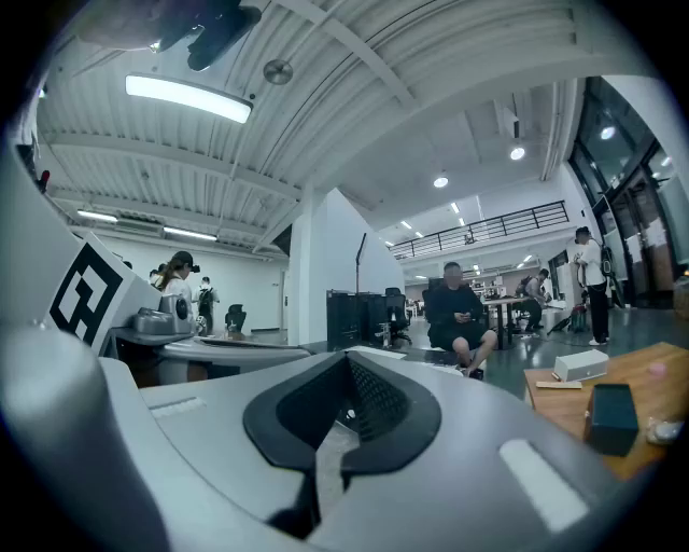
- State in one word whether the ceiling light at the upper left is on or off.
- On
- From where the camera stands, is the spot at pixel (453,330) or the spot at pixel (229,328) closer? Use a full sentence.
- Between the spot at pixel (453,330) and the spot at pixel (229,328), the one closer to the camera is the spot at pixel (453,330).
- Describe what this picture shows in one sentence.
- A fisheye view of a large indoor workspace with a white beamed ceiling, showing grey and black equipment up close, a seated person in dark clothes, several other people standing around, and a wooden table with boxes on the right.
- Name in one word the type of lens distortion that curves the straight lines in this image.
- Fisheye
